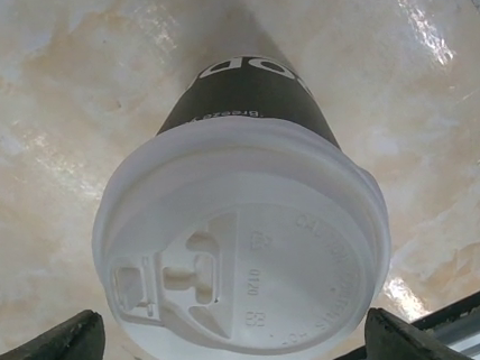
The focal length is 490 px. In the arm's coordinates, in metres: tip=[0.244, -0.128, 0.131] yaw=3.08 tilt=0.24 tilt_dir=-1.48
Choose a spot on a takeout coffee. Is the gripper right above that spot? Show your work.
Takeout coffee: pixel (242, 259)
Where the gripper would land: (234, 315)
Gap right in the picture ≈ 0.003 m
Gap up in the picture ≈ 0.023 m
Picture right, in the arm's axes = (cos(yaw), sin(yaw)) = (cos(3.08), sin(3.08)) = (-0.998, 0.062)
Picture up, in the arm's axes = (-sin(yaw), cos(yaw)) = (-0.062, -0.998)
Move = gap right · picture right + gap up · picture up = 0.003 · (-0.998, 0.062) + 0.023 · (-0.062, -0.998) = (-0.004, -0.023) m
New position = tip + move = (0.244, -0.128) + (-0.004, -0.023) = (0.240, -0.151) m
Distance to move = √((-0.004)² + (-0.023)²) = 0.023 m
Lined up (within 0.02 m)? 0.023 ≥ 0.02, so no
